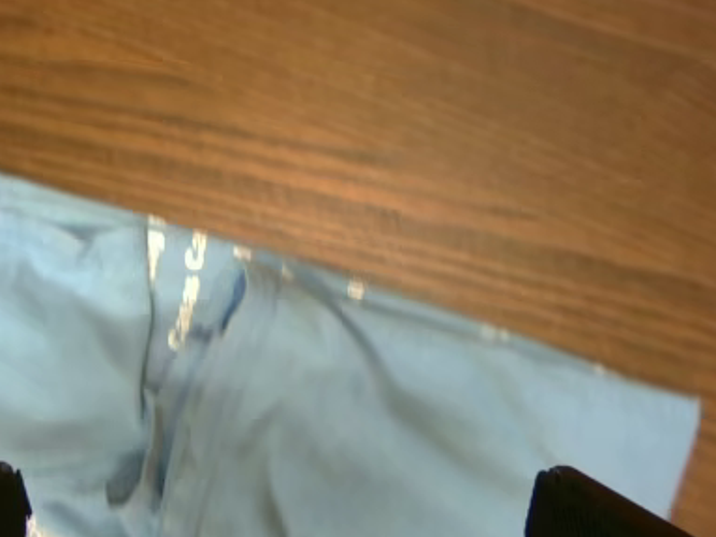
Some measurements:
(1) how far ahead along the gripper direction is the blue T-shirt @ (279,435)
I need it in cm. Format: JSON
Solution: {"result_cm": 15.0}
